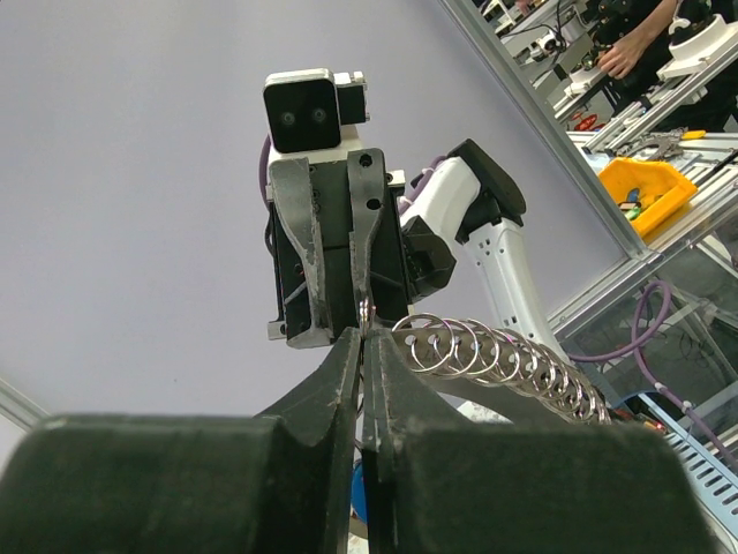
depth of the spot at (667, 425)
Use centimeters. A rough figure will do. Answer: Looks like 51 cm.
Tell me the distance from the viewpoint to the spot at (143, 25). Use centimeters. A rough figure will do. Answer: Its depth is about 65 cm.
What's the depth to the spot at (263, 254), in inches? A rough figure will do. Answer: 30 in.
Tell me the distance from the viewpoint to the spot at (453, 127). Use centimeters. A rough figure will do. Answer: I'd estimate 72 cm.
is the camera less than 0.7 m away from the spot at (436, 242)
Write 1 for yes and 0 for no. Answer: 1
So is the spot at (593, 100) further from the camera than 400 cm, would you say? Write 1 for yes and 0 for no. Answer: 0
